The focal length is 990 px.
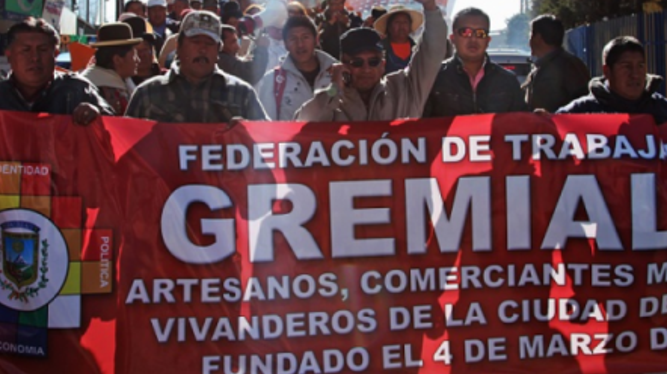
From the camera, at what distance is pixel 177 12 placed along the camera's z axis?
13902 millimetres

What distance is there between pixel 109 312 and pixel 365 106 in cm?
179

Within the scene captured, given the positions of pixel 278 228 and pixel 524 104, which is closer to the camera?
pixel 278 228

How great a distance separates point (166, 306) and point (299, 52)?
3.04m

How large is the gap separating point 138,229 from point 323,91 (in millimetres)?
1384

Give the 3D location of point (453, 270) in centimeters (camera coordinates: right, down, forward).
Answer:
(53, 37, 441)

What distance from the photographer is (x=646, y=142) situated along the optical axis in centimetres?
462

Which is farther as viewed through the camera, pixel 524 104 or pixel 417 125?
pixel 524 104

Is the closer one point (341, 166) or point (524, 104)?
point (341, 166)

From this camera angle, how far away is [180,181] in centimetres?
437

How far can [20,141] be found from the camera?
4335 mm

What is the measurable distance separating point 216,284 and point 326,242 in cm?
52

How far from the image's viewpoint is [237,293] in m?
4.28

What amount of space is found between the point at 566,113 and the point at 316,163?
1.26m

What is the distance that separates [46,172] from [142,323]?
2.57 ft

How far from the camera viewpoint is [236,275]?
14.1 ft

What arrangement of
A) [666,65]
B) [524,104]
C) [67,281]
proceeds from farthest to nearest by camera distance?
[666,65], [524,104], [67,281]

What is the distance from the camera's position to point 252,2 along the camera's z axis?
1675 centimetres

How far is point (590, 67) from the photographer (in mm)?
19958

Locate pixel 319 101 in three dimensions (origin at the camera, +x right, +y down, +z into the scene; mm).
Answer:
(-76, -449, 5195)

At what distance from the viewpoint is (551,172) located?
455 cm

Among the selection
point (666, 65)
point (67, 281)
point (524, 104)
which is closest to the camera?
point (67, 281)

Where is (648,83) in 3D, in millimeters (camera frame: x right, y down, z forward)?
(1684, -554, 5308)
